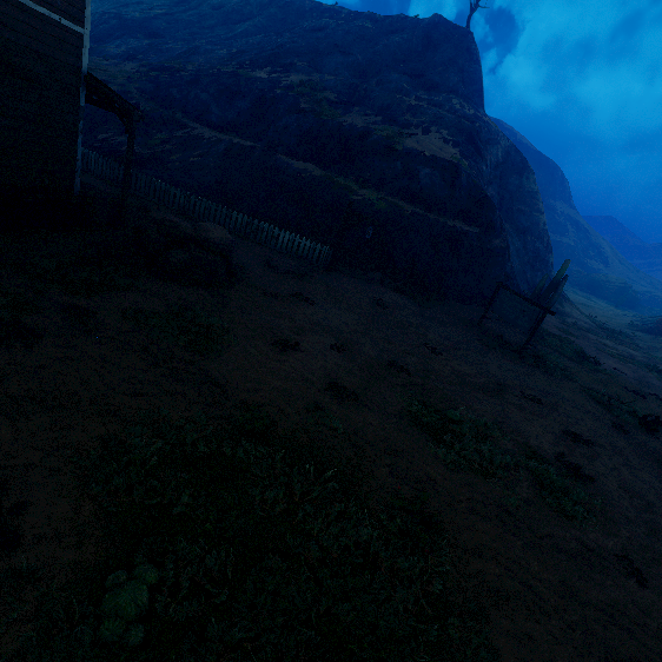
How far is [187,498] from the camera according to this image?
4.50m

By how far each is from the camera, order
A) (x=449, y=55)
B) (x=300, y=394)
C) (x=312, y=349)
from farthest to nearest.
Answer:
(x=449, y=55) > (x=312, y=349) > (x=300, y=394)

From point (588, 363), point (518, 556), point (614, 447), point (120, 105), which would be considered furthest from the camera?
point (588, 363)

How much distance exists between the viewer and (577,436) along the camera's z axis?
390 inches

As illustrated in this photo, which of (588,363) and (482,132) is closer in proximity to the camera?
(588,363)

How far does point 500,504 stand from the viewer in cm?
640

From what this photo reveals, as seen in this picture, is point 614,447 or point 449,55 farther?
point 449,55

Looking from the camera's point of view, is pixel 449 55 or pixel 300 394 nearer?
pixel 300 394

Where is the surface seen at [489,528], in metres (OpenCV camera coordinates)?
(2.48, 3.09, 5.77)

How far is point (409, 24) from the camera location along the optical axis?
40.5 m

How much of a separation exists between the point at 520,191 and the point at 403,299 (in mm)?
29050

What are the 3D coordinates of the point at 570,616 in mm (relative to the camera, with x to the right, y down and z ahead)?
(3115, 3717, 4747)

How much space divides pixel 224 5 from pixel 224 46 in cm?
1771

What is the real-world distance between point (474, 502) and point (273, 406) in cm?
380

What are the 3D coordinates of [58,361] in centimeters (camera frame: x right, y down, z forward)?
(-429, 48, 593)

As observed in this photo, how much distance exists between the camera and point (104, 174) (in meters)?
17.9

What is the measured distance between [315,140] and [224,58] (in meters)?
17.2

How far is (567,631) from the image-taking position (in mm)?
4535

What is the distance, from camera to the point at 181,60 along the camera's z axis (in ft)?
112

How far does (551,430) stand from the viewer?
389 inches

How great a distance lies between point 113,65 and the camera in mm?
29905

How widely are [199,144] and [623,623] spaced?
2555cm

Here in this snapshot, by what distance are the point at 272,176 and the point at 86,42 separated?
10.6m
